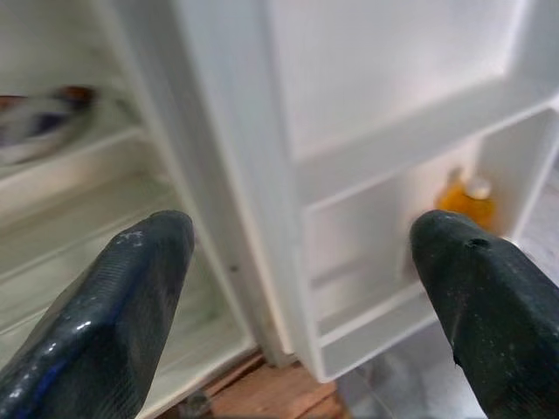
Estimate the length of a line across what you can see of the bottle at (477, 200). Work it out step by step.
Actual size ≈ 6.7 cm
Edges: (448, 187), (494, 208)
Size in the image = √((494 − 448)² + (208 − 187)²) = 51 px
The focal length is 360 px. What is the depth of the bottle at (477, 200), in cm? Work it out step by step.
Depth = focal length × actual size / size in the image = 360 × 6.7 / 51 = 47.3 cm
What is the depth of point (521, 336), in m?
0.061
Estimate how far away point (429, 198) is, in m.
0.499
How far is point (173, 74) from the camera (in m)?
0.261
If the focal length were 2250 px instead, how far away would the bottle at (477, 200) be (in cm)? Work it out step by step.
Depth = focal length × actual size / size in the image = 2250 × 6.7 / 51 = 295.6 cm
